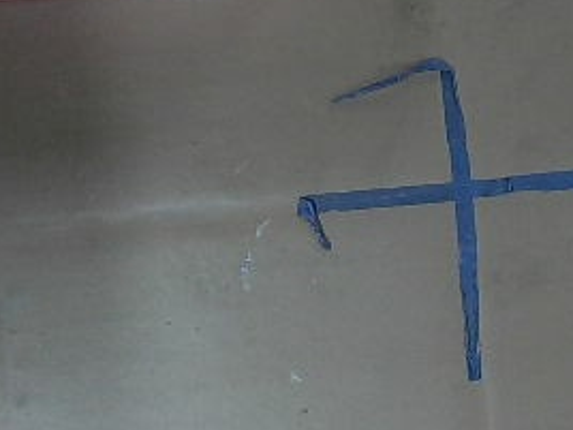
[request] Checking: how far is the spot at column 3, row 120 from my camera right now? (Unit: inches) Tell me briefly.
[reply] 22.0 inches, roughly.
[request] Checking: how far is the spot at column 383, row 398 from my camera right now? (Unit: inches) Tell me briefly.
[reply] 20.8 inches, roughly.
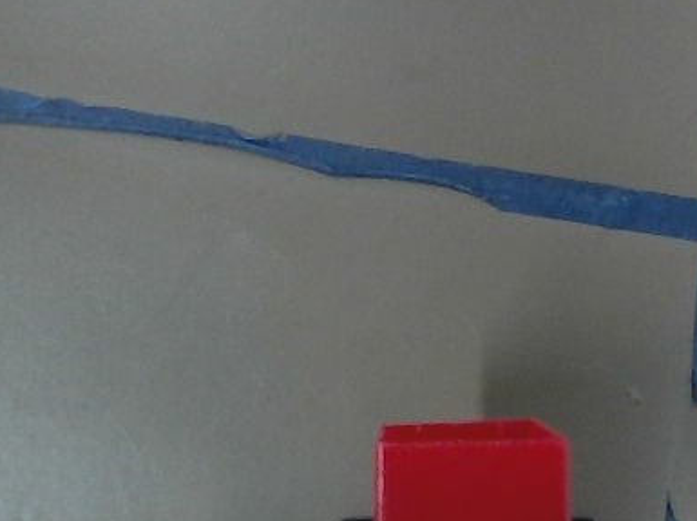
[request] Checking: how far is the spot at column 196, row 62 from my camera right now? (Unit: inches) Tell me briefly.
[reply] 8.0 inches, roughly.
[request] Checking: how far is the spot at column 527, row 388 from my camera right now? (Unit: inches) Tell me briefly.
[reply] 7.6 inches, roughly.
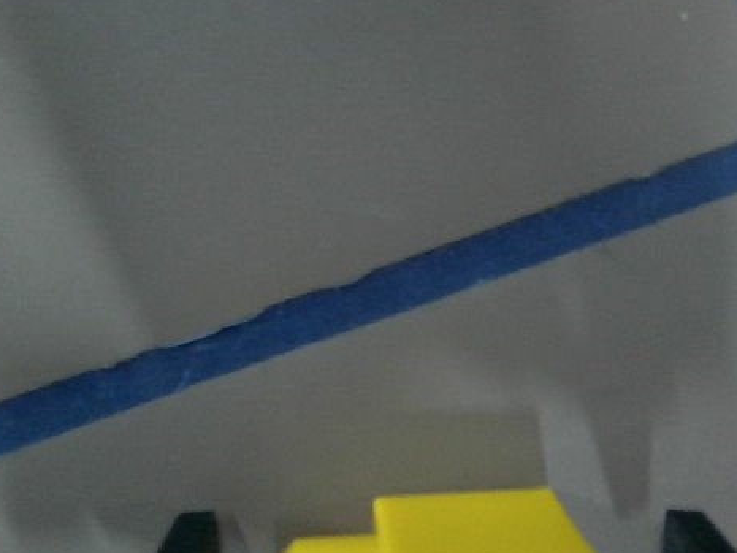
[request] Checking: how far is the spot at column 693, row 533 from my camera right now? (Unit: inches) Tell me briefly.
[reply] 5.3 inches, roughly.
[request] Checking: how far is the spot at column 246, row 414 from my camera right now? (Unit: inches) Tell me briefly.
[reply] 5.9 inches, roughly.
